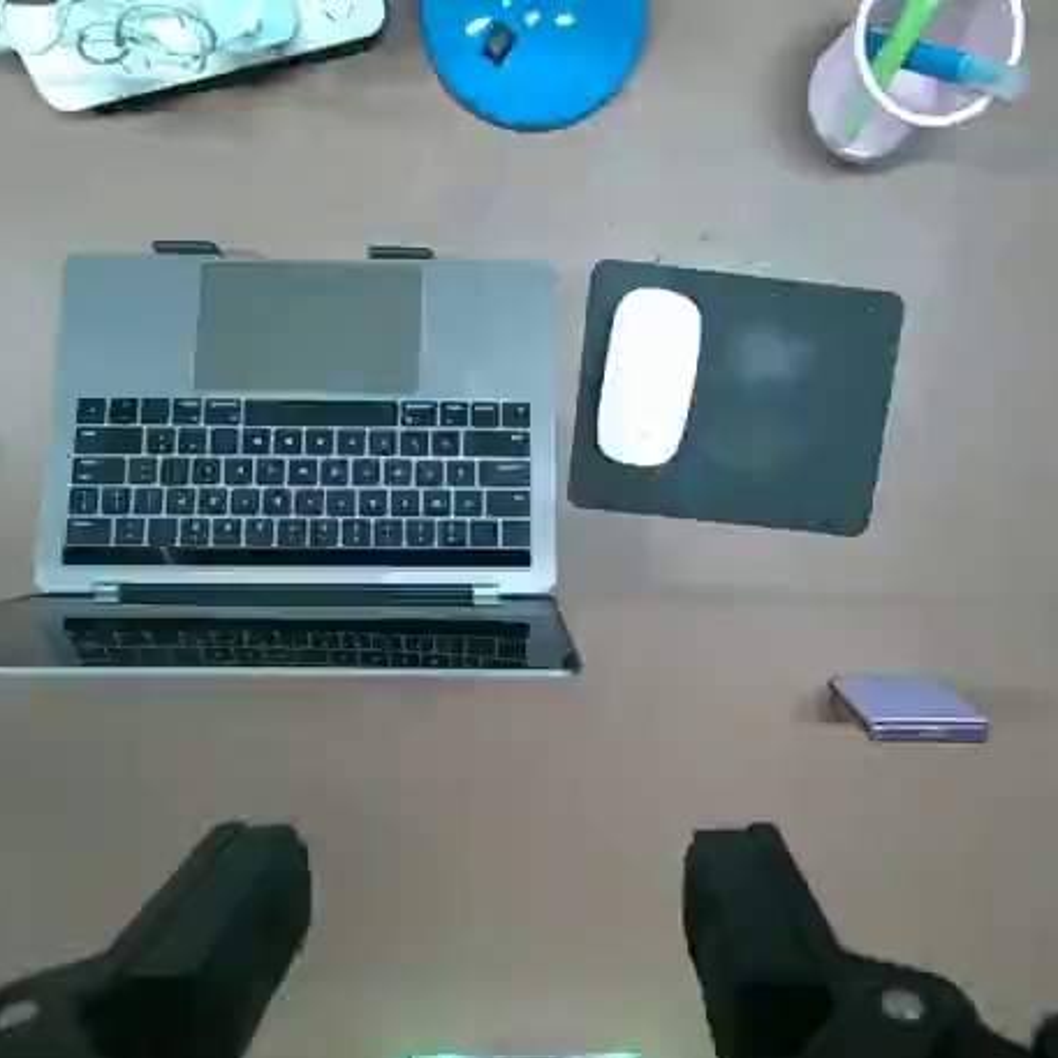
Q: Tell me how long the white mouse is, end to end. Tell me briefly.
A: Looks like 11.1cm.
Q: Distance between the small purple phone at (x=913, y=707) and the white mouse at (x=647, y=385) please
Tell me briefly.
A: Estimated: 26.7cm.
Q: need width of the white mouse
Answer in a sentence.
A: That'd be about 5.6cm.
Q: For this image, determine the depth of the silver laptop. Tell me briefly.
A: Depth: 53.7cm.
